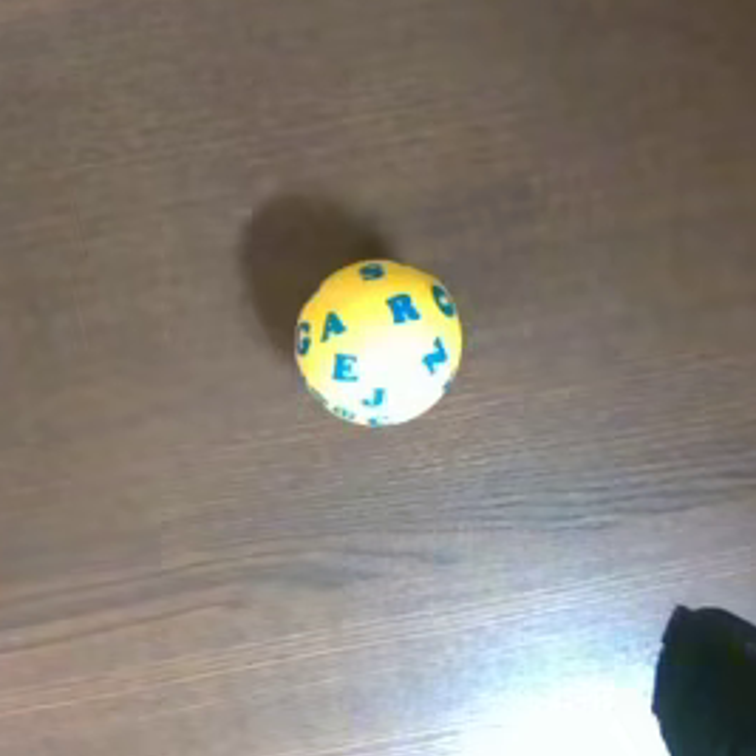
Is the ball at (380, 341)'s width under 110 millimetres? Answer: Yes.
